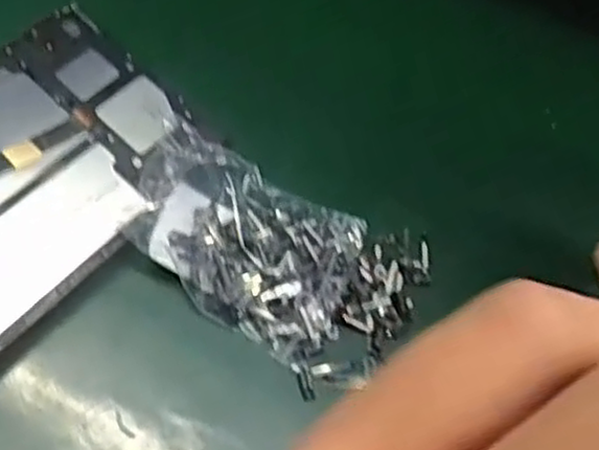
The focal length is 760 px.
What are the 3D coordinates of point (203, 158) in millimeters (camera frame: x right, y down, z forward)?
(-56, -38, 433)

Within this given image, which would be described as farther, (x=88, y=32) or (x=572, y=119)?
(x=572, y=119)

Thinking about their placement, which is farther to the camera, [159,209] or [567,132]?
[567,132]

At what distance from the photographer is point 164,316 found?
43.9 cm

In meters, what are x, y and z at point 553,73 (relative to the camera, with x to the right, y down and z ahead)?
(0.175, -0.108, 0.576)

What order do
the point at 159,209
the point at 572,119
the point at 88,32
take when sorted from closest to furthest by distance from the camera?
the point at 159,209, the point at 88,32, the point at 572,119

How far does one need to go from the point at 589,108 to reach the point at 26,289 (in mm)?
396

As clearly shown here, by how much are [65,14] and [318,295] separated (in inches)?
9.58

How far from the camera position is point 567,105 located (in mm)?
565

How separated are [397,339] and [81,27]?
0.901 ft

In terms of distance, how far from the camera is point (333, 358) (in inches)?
17.28

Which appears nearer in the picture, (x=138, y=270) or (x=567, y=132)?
(x=138, y=270)

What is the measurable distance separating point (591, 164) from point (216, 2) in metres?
0.29

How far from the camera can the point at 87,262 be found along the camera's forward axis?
1.347 feet

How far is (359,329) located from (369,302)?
0.02 m

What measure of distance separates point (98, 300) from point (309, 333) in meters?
0.12

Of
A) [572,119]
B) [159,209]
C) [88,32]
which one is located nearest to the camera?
[159,209]

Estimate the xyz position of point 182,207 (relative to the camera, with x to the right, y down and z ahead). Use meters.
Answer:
(-0.069, -0.010, 0.436)

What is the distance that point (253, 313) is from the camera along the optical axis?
43.3 cm

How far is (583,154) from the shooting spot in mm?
568

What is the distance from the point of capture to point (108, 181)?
431mm

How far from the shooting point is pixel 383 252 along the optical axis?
1.575ft

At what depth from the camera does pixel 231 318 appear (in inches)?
16.92
